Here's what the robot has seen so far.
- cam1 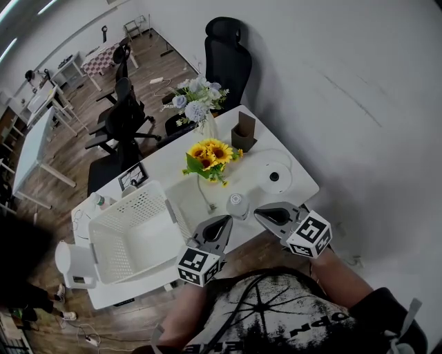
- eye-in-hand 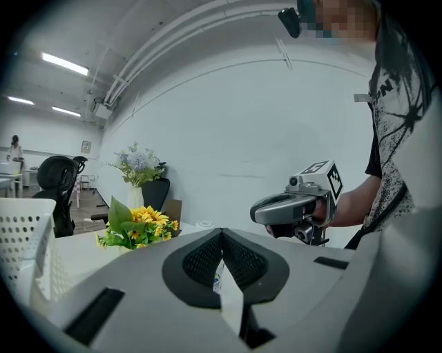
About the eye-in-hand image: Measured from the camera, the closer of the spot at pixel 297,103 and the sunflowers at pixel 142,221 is the sunflowers at pixel 142,221.
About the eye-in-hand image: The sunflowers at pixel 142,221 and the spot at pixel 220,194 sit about 54 centimeters from each other.
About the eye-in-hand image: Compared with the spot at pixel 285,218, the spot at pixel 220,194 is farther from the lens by 59 centimeters.
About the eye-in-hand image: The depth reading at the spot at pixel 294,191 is 19 centimeters.
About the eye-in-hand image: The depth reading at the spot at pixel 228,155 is 71 centimeters.
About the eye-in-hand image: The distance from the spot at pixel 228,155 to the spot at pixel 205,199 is 36 centimeters.
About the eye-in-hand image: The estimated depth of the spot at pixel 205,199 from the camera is 76 centimeters.
